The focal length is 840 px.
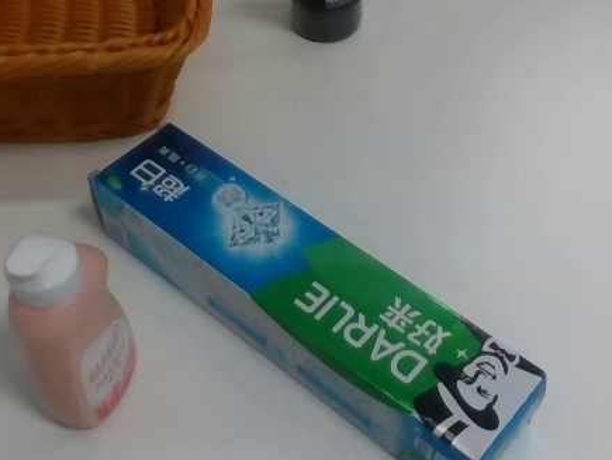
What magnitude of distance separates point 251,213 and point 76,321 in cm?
11.3

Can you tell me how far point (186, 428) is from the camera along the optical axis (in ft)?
1.283

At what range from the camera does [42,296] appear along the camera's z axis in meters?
0.316

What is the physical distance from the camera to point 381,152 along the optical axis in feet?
1.631

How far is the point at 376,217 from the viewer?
468mm

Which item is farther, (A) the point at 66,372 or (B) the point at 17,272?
(A) the point at 66,372

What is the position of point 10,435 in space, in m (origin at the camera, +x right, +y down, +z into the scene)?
(-0.137, 0.095, 0.388)

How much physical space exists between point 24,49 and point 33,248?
138mm

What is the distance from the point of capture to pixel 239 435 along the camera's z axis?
38.9 cm

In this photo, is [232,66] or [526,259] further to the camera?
[232,66]

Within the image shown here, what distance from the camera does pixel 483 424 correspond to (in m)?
0.350

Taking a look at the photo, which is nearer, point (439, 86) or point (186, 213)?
point (186, 213)

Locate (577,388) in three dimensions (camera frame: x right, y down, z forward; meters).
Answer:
(0.128, 0.075, 0.405)

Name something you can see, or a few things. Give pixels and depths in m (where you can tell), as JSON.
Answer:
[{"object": "small pink bottle", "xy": [66, 332], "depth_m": 0.333}, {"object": "toothpaste", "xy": [315, 297], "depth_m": 0.387}, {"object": "orange wicker basket", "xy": [13, 42]}]

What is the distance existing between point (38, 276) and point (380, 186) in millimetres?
225

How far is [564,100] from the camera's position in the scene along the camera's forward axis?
1.720 ft

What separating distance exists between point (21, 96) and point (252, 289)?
0.168 meters

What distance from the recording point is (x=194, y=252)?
1.317 ft
